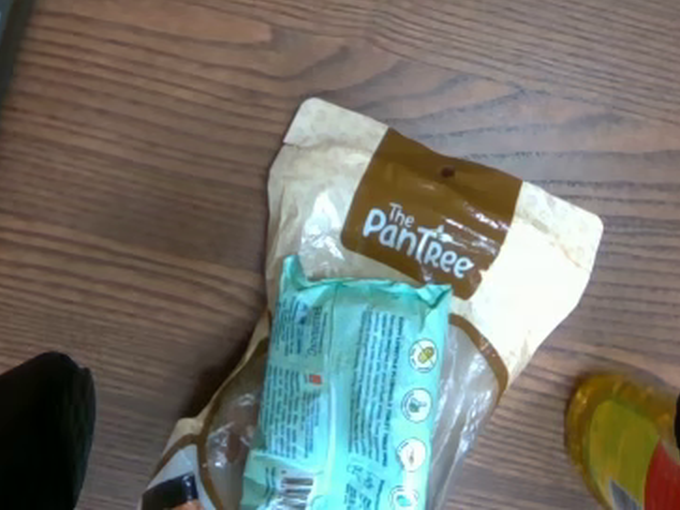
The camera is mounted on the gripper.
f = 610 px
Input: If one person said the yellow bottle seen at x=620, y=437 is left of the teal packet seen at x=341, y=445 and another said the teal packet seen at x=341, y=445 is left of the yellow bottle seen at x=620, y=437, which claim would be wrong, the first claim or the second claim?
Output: the first claim
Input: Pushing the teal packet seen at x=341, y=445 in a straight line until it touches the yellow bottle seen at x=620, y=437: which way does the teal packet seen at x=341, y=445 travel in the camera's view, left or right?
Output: right
